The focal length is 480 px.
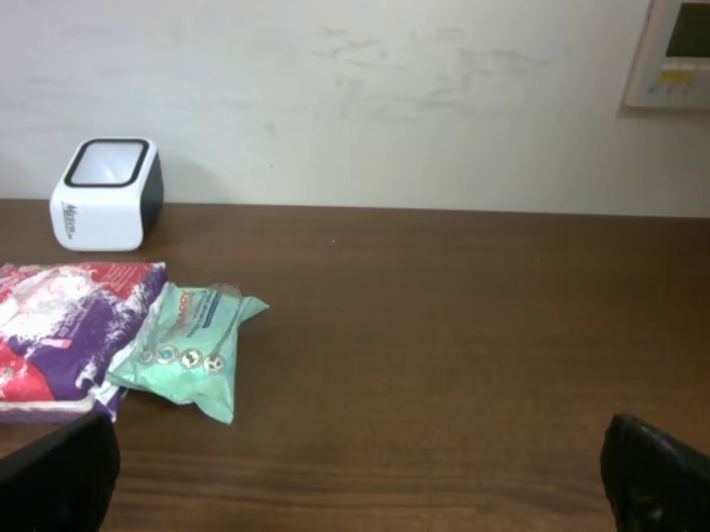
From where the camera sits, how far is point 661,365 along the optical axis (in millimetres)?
376

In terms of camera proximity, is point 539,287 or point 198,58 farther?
point 198,58

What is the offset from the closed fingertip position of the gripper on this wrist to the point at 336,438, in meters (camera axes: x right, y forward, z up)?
(-0.011, 0.208, -0.074)

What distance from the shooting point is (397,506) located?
265 millimetres

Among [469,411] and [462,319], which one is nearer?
[469,411]

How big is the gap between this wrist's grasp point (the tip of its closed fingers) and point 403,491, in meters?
0.203

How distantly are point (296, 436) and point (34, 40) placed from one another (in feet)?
1.746

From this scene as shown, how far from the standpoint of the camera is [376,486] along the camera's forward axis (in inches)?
10.79

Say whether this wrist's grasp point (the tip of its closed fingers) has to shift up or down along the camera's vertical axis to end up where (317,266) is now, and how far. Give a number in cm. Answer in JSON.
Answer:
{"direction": "up", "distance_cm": 3.4}

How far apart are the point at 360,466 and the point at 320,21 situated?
0.452 metres

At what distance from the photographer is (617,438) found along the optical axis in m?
0.090

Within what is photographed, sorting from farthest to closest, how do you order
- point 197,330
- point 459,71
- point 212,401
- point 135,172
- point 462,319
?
1. point 459,71
2. point 135,172
3. point 462,319
4. point 197,330
5. point 212,401

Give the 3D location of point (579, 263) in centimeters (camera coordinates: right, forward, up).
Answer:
(24.2, 51.8, 0.2)

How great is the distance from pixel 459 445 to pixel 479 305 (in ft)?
0.546

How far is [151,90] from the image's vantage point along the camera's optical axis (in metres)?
0.557

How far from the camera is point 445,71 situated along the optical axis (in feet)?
1.792

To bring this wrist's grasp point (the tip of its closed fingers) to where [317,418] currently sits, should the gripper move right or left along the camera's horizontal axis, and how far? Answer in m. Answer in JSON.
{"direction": "left", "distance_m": 0.024}

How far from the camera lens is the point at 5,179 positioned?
0.613 m

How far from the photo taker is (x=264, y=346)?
0.379 metres

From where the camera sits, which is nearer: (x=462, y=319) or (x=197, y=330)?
(x=197, y=330)

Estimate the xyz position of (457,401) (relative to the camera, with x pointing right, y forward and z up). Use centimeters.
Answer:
(7.2, 33.5, -9.4)

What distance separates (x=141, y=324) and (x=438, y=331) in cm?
23.0

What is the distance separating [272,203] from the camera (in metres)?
0.631

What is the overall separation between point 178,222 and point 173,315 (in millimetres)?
250

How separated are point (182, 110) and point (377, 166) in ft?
0.801

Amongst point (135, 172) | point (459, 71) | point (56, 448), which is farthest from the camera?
point (459, 71)

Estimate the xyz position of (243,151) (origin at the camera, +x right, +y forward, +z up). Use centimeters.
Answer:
(-13.9, 59.5, 14.2)
